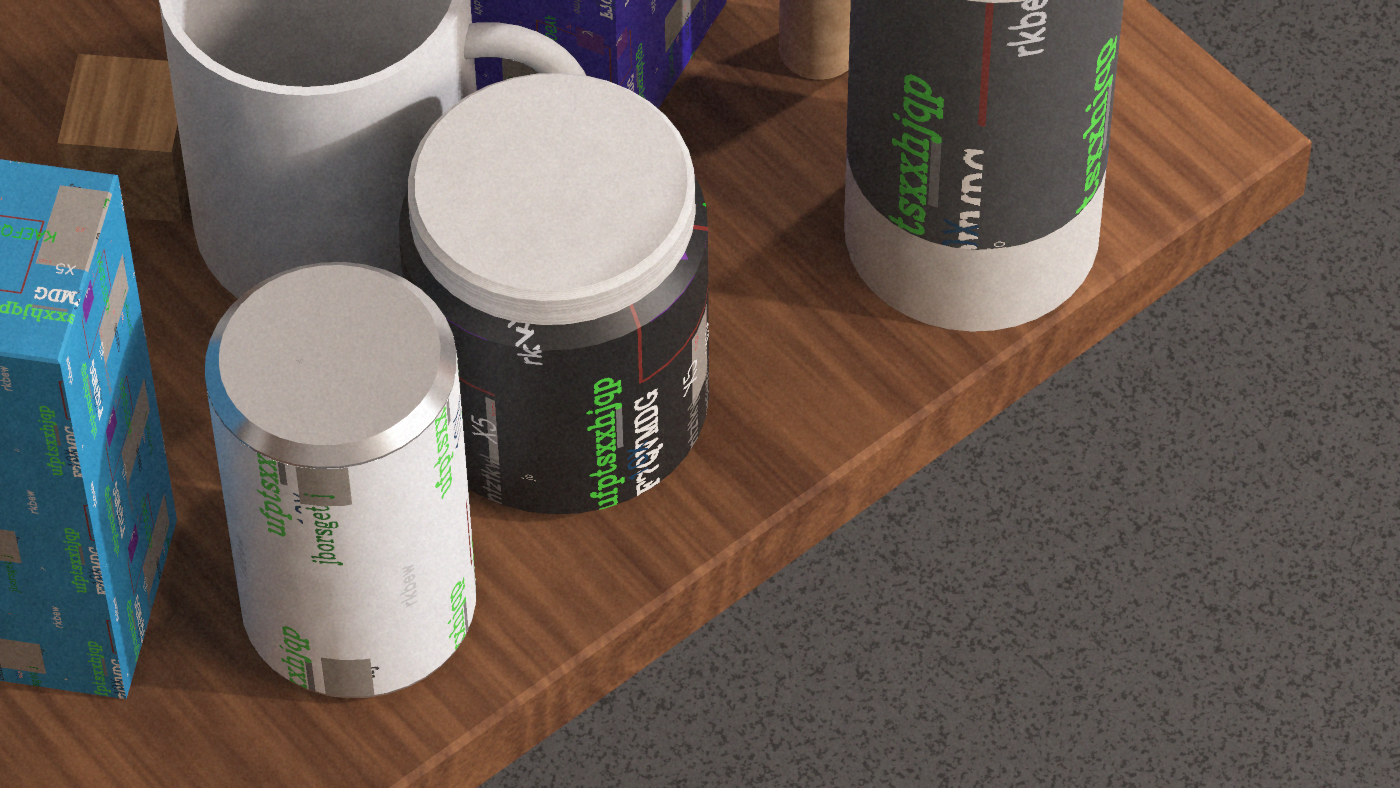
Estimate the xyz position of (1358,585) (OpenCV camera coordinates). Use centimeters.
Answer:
(28.6, 8.3, 208.8)

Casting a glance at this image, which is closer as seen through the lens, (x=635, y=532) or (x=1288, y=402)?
(x=635, y=532)

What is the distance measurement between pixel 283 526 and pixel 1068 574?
867 millimetres

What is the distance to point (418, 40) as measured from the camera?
1424mm

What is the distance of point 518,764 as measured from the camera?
2.039 meters

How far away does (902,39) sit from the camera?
1.315 metres

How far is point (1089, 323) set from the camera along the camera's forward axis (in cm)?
143.0

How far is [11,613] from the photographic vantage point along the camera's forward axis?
1312 mm

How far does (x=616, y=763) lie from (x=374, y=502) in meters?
0.792

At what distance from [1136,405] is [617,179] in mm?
863

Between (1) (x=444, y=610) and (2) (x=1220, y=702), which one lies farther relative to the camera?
(2) (x=1220, y=702)

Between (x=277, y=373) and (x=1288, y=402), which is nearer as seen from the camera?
(x=277, y=373)

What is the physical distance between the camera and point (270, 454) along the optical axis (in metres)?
1.244

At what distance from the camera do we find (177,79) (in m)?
1.357

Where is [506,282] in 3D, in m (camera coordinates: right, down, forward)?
(-0.052, -0.030, 1.291)

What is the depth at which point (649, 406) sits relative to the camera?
4.394ft

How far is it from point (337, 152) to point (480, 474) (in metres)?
0.100
